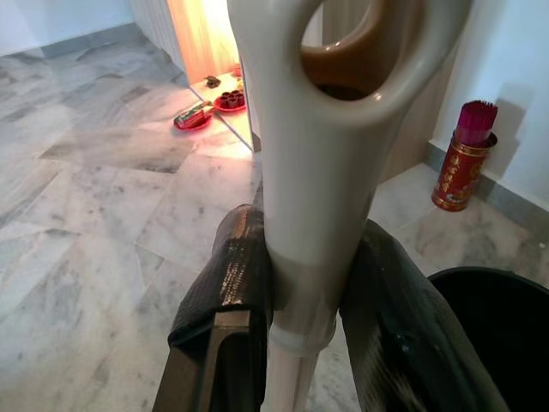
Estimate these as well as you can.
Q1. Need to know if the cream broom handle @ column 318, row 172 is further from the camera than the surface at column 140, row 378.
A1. no

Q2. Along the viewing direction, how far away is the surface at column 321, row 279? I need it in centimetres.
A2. Roughly 7.7 cm from the viewpoint.

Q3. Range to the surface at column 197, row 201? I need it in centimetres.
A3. I'd estimate 116.0 cm.

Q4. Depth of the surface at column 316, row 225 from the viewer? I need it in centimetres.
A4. Close to 6.5 cm.

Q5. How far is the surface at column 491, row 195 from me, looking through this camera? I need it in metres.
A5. The camera is 1.029 m from the surface at column 491, row 195.

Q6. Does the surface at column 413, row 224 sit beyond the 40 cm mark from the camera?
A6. yes

